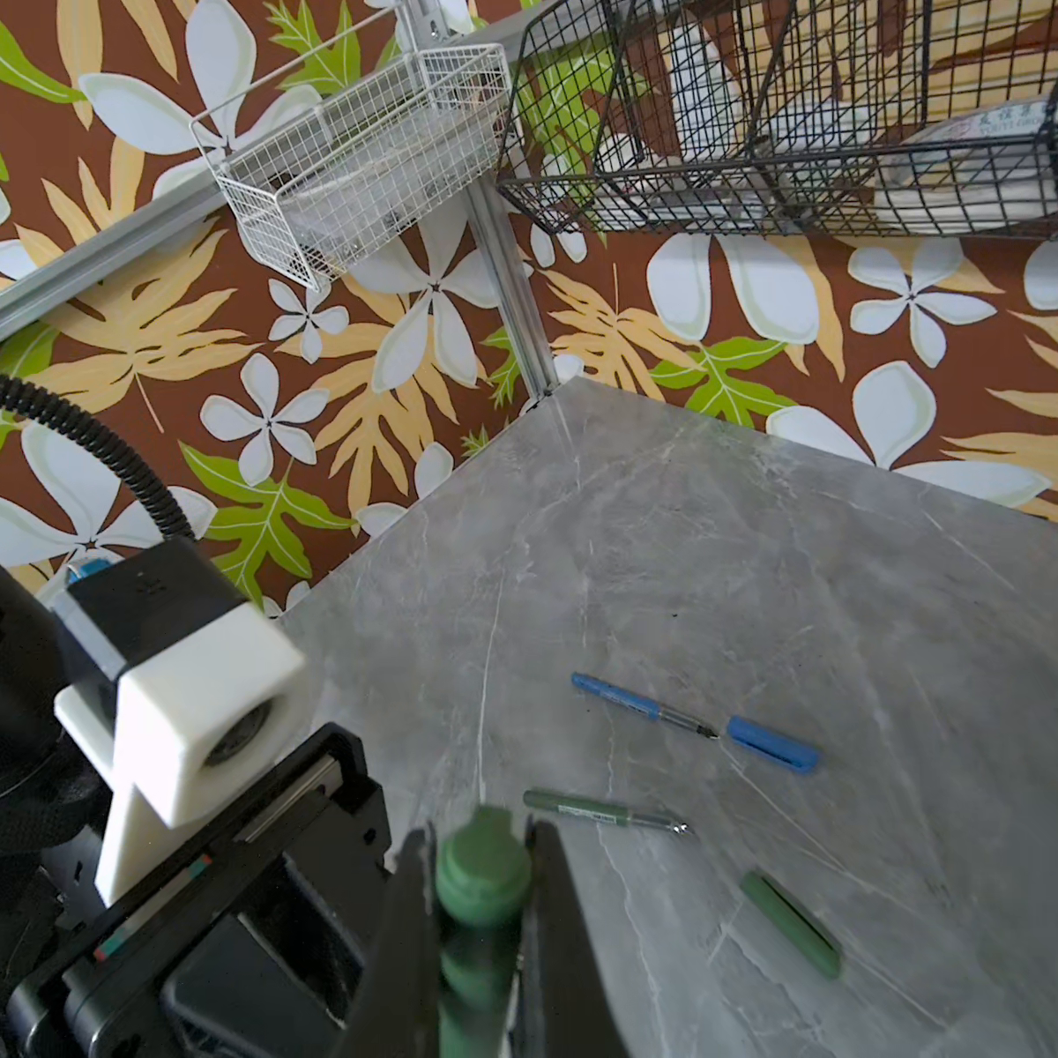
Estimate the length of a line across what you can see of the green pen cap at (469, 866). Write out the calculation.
Physical size ≈ 1.2 cm
Opposite edges: (435, 865), (530, 869)
Apparent size = √((530 - 435)² + (869 - 865)²) = 95 px
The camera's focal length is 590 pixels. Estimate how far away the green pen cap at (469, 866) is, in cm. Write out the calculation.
Distance from the camera = focal length × physical size / apparent size = 590 × 1.2 / 95 = 7.5 cm
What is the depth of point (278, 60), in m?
0.593
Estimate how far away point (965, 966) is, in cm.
30.7
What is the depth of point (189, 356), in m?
0.645
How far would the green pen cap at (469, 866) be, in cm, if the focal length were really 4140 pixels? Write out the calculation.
Distance from the camera = focal length × physical size / apparent size = 4140 × 1.2 / 95 = 52.3 cm
